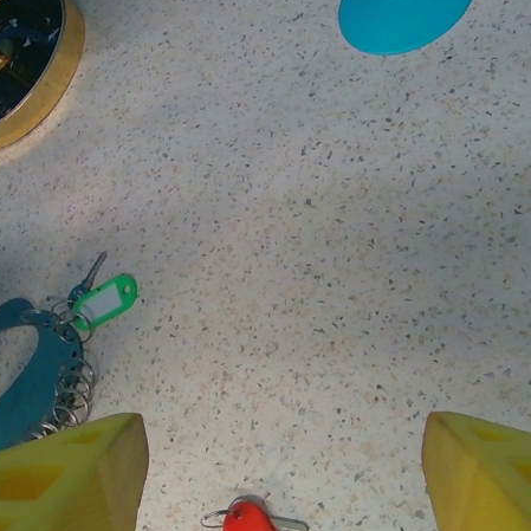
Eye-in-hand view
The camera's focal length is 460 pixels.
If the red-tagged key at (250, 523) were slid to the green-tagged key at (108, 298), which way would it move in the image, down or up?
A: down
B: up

B

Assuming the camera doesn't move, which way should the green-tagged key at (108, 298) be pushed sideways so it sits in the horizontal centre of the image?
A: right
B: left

A

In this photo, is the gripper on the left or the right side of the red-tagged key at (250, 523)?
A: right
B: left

A

